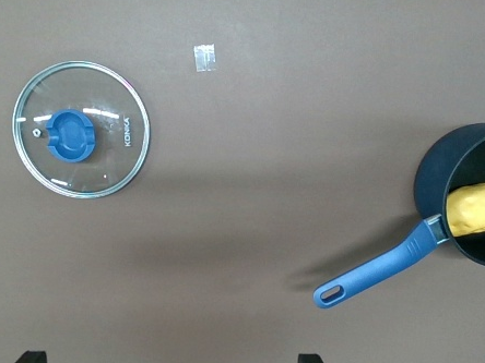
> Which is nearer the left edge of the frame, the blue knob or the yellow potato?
The blue knob
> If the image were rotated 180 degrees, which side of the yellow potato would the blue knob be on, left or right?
Right
